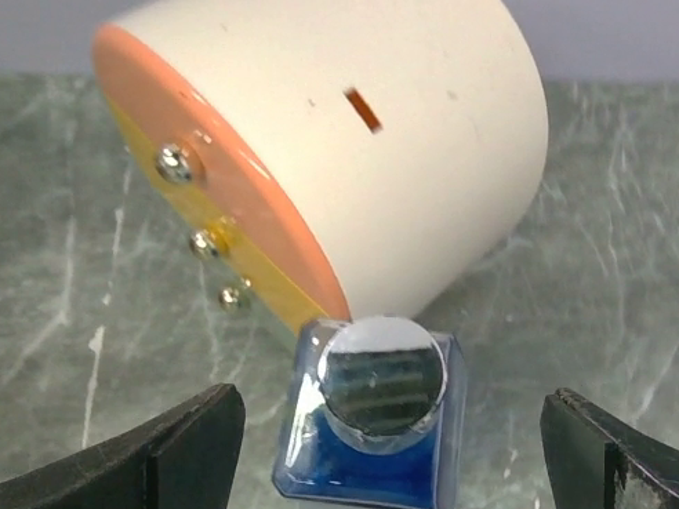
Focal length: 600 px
claw tip to the blue bottle distance (centimeters): 2.3
